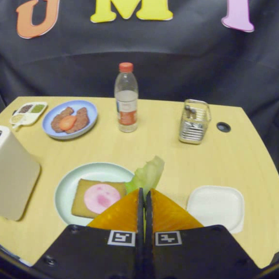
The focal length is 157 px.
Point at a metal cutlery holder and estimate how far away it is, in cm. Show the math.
Pixel: (194, 122)
Endpoints: (180, 119), (208, 125)
Apparent size = sqrt((208 - 180)**2 + (125 - 119)**2) = 29 px
Actual size ~ 7.6 cm
Depth = focal length * actual size / apparent size = 157 * 7.6 / 29 = 41.1 cm
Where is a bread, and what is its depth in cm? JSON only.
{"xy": [81, 197], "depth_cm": 27.0}
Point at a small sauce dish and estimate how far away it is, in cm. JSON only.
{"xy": [28, 112], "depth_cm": 51.9}
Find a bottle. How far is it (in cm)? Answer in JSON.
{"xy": [126, 99], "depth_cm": 39.5}
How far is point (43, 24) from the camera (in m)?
0.47
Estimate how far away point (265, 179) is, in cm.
31.6
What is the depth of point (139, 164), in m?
0.38
